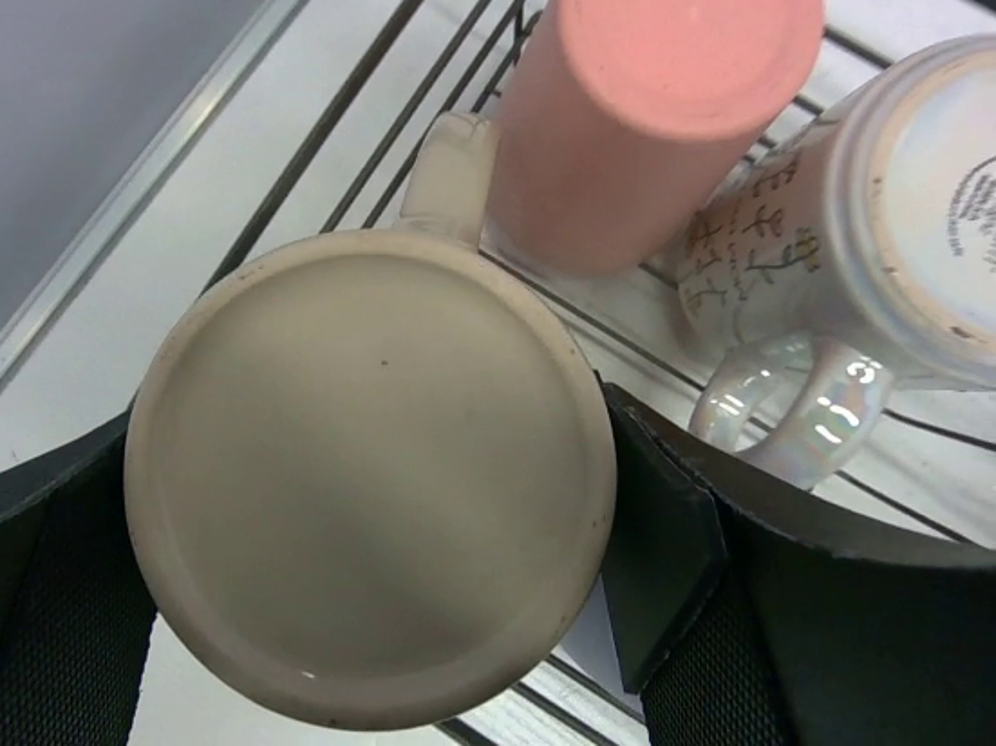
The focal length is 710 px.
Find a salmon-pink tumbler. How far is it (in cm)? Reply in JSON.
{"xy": [653, 80], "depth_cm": 15.8}
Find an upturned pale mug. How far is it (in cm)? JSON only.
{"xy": [373, 477], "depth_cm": 10.3}
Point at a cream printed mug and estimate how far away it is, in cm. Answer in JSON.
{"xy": [897, 224], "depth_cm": 16.2}
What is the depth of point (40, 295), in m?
0.319
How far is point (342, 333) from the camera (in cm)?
10.5
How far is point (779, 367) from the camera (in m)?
0.234
